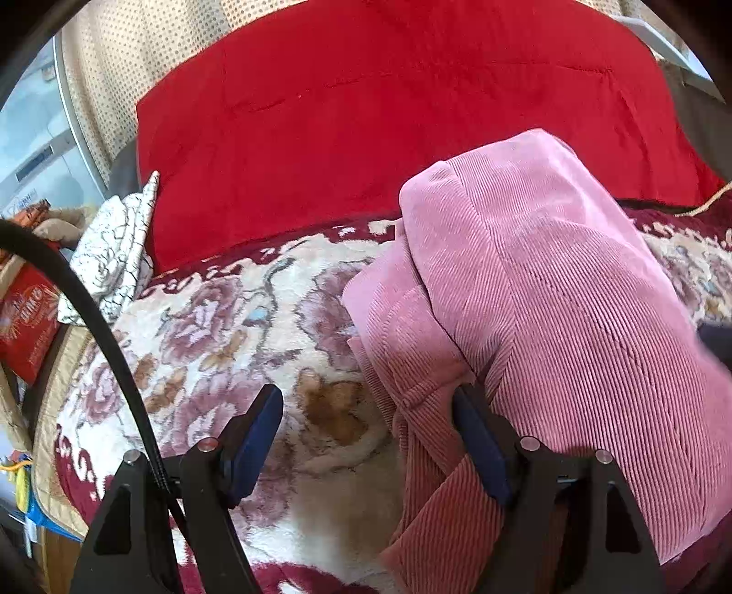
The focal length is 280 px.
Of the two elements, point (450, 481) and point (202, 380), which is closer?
point (450, 481)

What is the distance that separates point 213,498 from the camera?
0.166ft

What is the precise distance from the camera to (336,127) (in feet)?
1.24

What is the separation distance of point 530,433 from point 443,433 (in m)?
0.04

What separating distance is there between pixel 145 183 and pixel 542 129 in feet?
2.60

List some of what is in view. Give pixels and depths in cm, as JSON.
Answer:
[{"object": "floral blanket", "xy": [220, 338], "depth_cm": 23.3}, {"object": "red cushion", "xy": [389, 114], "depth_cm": 36.4}, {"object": "pink corduroy garment", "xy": [549, 293], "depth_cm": 10.7}]

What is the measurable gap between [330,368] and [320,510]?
0.294 ft

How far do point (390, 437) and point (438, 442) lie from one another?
0.143 ft

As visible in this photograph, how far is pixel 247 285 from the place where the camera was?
0.933 feet

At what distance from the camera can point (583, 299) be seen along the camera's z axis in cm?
9.5

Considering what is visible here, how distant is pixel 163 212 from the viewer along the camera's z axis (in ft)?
1.46

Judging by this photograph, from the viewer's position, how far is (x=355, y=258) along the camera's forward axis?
264 mm

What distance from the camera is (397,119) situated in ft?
1.20

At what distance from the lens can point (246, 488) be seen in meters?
0.07

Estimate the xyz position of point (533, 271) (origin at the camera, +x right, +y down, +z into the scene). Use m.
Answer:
(0.082, -0.021, 0.118)

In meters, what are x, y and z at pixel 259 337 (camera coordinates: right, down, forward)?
(-0.085, 0.020, 0.215)

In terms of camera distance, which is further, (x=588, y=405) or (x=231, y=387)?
(x=231, y=387)

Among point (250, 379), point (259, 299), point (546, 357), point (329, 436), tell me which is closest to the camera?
point (546, 357)
